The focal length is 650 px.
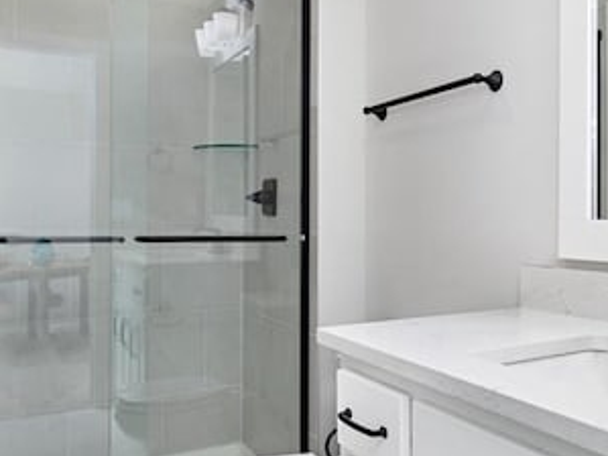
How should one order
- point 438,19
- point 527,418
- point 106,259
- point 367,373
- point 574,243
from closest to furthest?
1. point 527,418
2. point 367,373
3. point 574,243
4. point 438,19
5. point 106,259

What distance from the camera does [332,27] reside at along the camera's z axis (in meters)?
2.28

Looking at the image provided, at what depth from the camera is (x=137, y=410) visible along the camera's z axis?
2.36 meters

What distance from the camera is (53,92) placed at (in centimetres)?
231

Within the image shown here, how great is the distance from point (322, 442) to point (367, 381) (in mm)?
1253

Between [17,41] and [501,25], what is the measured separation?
5.25ft

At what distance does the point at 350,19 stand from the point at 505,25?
825 mm

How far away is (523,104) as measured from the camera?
1.52 metres

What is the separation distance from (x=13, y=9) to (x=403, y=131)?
4.39 ft

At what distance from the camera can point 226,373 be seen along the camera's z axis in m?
2.49

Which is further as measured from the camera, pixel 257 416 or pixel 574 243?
pixel 257 416

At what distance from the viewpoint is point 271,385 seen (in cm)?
242

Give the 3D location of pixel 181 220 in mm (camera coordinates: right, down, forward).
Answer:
(-396, -25, 2314)

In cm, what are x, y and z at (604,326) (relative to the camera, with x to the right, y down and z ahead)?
(58, 19, 119)

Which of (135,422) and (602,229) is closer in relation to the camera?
(602,229)

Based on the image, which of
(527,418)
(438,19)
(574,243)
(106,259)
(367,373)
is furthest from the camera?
(106,259)

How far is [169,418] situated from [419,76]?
1445 millimetres

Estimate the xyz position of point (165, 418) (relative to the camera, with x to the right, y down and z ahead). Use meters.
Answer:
(-0.46, 0.65, 2.39)

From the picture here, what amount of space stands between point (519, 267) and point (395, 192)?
66cm

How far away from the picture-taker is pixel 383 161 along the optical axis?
2189 mm

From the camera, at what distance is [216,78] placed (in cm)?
235

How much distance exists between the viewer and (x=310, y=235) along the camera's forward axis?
2335mm

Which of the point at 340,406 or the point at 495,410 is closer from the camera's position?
the point at 495,410
